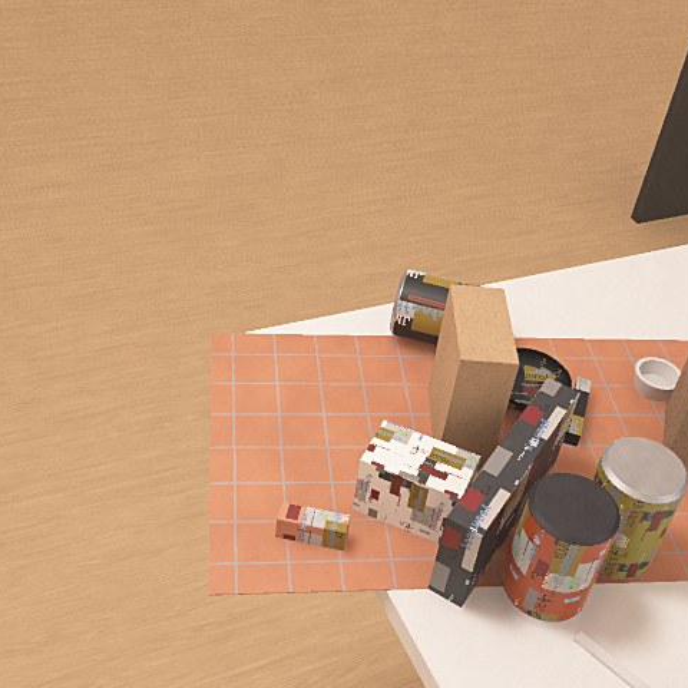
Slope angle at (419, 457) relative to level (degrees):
0°
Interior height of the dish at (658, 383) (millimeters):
17 mm
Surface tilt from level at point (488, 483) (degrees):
0°
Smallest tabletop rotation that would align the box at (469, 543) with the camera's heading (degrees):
28°
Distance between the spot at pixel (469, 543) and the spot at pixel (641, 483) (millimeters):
153 mm
